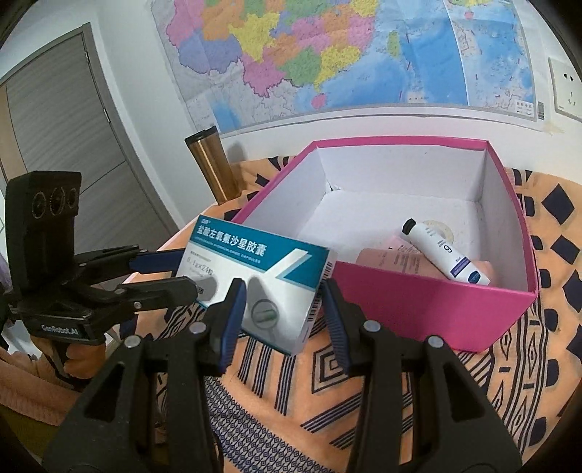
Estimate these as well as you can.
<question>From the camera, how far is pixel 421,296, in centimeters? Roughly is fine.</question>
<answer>roughly 12cm</answer>
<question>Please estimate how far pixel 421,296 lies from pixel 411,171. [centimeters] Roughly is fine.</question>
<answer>roughly 24cm</answer>
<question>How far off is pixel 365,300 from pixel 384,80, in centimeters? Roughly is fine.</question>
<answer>roughly 33cm</answer>
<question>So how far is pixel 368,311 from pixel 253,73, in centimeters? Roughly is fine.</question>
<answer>roughly 50cm</answer>
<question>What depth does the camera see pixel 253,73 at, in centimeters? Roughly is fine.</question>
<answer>roughly 41cm</answer>
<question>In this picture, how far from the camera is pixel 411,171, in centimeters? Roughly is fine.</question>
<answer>roughly 30cm</answer>
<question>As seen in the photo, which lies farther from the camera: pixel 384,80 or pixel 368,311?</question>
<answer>pixel 384,80</answer>
